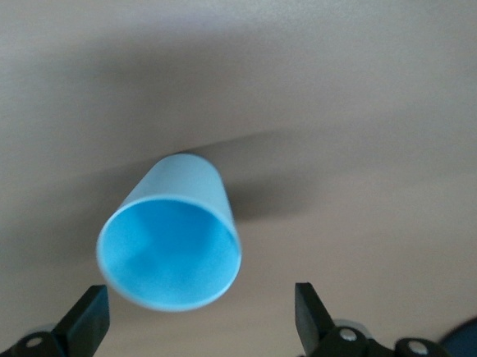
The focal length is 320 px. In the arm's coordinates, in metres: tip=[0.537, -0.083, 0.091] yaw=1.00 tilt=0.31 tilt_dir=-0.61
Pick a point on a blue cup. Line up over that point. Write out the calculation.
Blue cup: at (169, 250)
Where the gripper would land: (209, 199)
Gap right in the image: about -0.025 m
Gap up in the image: about -0.014 m
Image right, in the arm's axes = (cos(yaw), sin(yaw)) = (cos(1.00), sin(1.00)) = (0.540, 0.841)
Image up, in the arm's axes = (-sin(yaw), cos(yaw)) = (-0.841, 0.540)
Move = gap right * image right + gap up * image up = -0.025 * (0.540, 0.841) + (-0.014) * (-0.841, 0.540) = (-0.002, -0.029) m
Goal = tip + move = (0.537, -0.083) + (-0.002, -0.029) = (0.535, -0.112) m
Distance to move = sqrt((-0.002)^2 + (-0.029)^2) = 0.029 m
Lined up already (within 0.02 m)? 0.029 >= 0.02, so no
